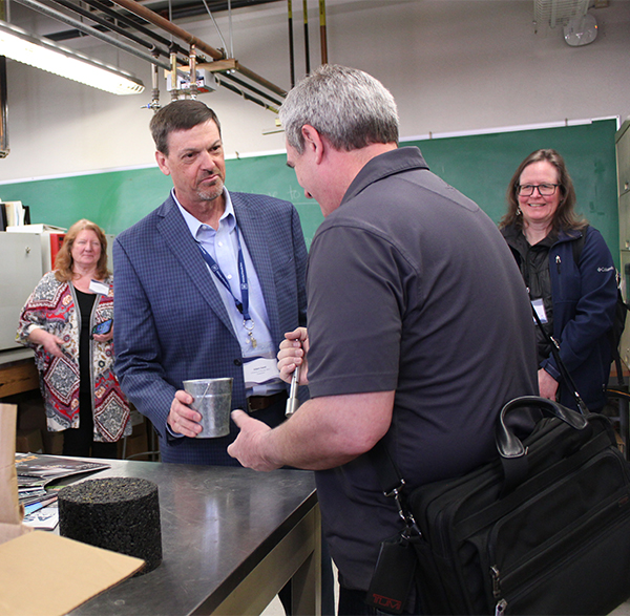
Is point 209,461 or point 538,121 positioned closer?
point 209,461

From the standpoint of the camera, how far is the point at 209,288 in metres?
1.50

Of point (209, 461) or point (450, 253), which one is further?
point (209, 461)

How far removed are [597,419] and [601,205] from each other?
3.51m

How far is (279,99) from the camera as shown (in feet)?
15.7

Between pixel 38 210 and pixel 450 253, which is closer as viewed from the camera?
pixel 450 253

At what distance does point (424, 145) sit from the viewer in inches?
171

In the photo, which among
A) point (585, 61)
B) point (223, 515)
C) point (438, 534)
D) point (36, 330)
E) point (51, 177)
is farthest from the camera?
point (51, 177)

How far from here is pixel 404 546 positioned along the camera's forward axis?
78 cm

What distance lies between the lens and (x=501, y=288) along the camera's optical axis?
853mm

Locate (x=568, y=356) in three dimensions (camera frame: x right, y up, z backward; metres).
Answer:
(0.93, -0.18, -2.14)

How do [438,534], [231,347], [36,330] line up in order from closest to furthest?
[438,534], [231,347], [36,330]

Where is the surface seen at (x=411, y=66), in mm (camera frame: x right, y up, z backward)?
(727, 1828, -4402)

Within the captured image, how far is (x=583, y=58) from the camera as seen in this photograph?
4016 millimetres

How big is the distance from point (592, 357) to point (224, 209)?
1507mm

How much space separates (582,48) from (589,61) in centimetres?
10

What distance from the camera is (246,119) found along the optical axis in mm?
4879

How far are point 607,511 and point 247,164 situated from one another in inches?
171

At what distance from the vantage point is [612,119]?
3936 millimetres

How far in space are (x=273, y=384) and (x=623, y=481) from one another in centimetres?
87

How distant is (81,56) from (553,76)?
309 centimetres

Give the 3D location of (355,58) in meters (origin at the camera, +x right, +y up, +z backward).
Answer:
(0.31, 1.94, -4.51)

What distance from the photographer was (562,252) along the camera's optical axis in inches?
87.0
